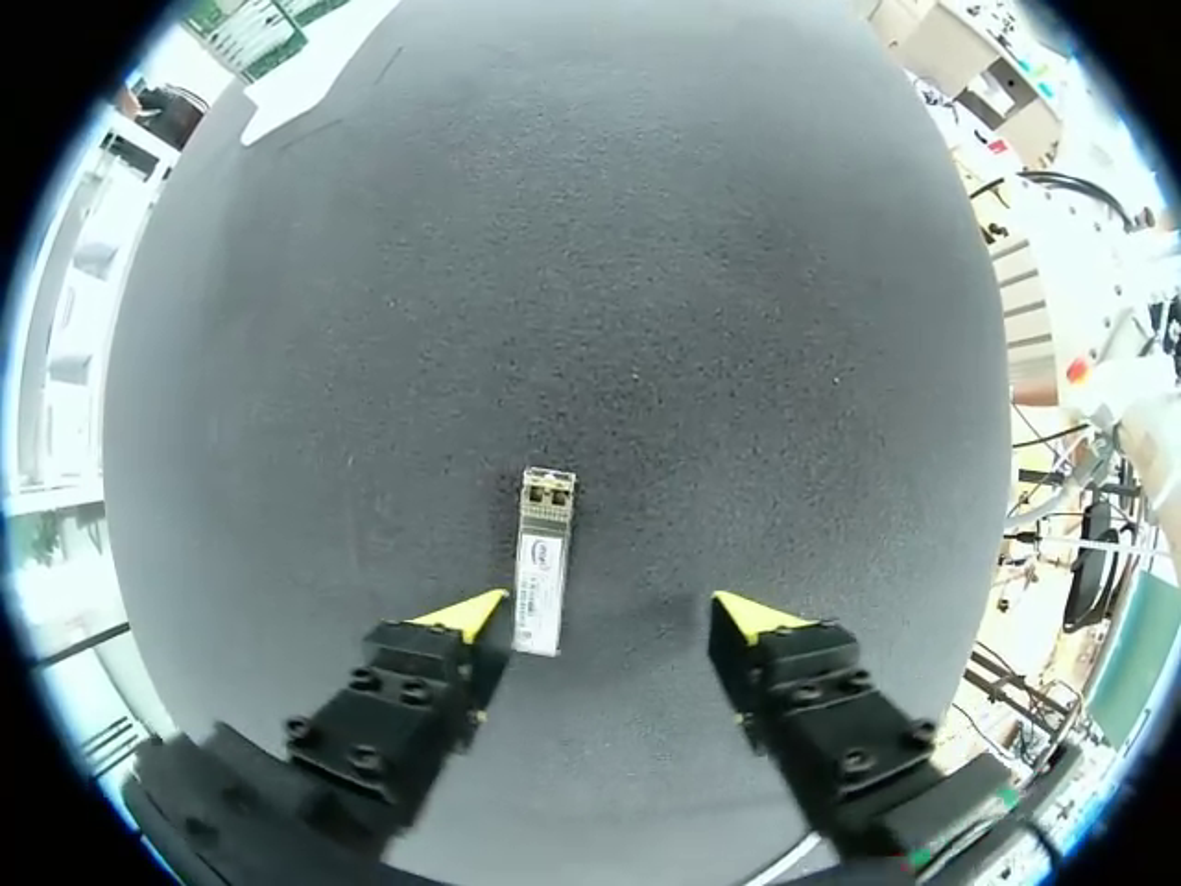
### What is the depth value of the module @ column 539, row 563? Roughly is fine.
From the lens, the module @ column 539, row 563 is about 10 centimetres away.

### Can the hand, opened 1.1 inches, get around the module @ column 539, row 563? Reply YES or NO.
YES

